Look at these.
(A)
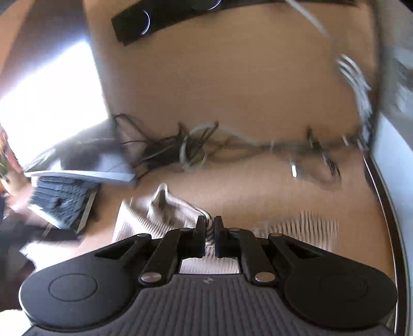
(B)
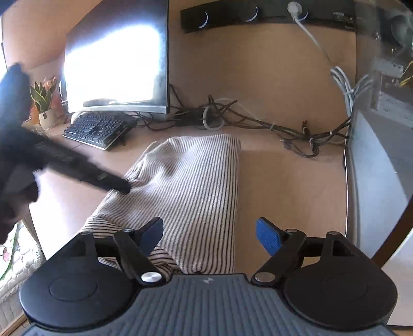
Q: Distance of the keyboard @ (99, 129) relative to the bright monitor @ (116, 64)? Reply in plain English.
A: ~216 mm
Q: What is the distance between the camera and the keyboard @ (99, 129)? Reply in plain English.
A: It's 546 mm away.
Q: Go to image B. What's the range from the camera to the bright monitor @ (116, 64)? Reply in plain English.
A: I'd say 450 mm.
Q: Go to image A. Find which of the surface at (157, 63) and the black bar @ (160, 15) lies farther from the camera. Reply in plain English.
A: The surface at (157, 63) lies farther out.
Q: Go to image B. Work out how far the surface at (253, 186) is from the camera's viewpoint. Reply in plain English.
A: 317 mm from the camera.
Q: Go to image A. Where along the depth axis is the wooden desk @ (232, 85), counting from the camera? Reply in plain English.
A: Estimated at 363 mm.
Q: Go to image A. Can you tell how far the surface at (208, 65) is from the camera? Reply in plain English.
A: 347 mm.
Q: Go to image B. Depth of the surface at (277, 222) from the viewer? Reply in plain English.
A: Around 252 mm.
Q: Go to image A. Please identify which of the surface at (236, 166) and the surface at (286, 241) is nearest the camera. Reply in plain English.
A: I'd say the surface at (286, 241).
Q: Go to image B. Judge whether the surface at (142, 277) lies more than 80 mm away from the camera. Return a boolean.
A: false
